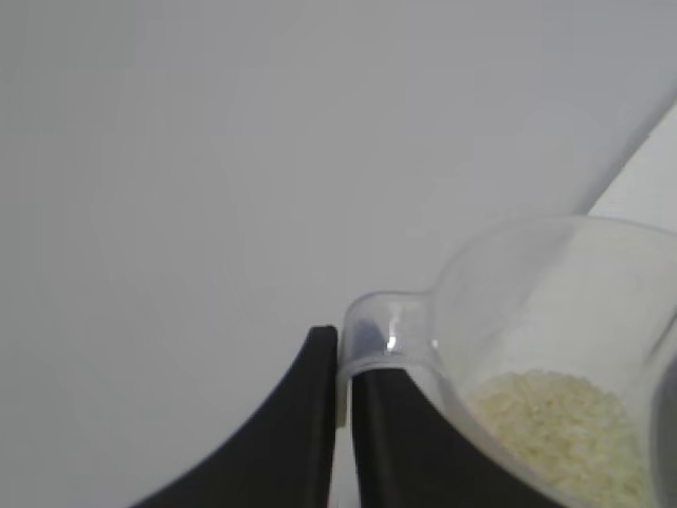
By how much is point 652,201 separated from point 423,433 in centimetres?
53.6

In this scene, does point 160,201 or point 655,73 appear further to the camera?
point 655,73

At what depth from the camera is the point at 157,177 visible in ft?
1.671

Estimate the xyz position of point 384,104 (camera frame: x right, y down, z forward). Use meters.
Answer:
(0.039, -0.135, 0.544)

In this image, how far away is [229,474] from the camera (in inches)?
2.65

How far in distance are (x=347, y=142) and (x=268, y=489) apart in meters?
0.479

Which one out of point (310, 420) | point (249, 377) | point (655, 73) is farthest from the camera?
point (655, 73)

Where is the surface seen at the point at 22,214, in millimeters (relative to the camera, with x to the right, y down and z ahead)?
(-292, -23, 499)

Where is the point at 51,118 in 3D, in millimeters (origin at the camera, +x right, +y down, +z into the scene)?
(-283, -118, 531)

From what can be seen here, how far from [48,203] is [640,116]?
1.916 ft

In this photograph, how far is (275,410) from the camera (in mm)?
86

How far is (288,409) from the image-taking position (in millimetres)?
86

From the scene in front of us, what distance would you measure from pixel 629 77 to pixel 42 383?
0.629 metres

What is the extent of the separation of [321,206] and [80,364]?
0.787ft

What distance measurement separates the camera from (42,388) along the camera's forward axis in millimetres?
447

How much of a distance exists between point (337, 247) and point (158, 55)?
0.275 metres

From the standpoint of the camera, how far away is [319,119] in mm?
535

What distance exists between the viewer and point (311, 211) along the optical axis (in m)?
0.497

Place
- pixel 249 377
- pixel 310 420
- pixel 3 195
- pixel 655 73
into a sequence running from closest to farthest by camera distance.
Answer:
pixel 310 420, pixel 249 377, pixel 3 195, pixel 655 73

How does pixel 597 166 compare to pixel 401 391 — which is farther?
pixel 597 166

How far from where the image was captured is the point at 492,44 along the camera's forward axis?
57.5cm

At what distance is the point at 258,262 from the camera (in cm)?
47.6
